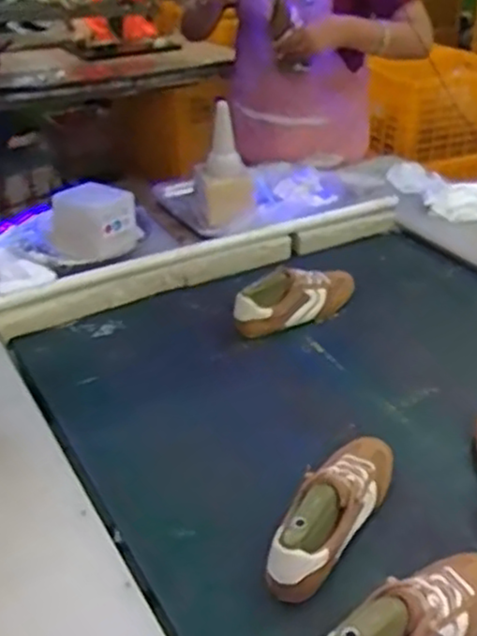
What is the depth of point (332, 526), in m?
0.796
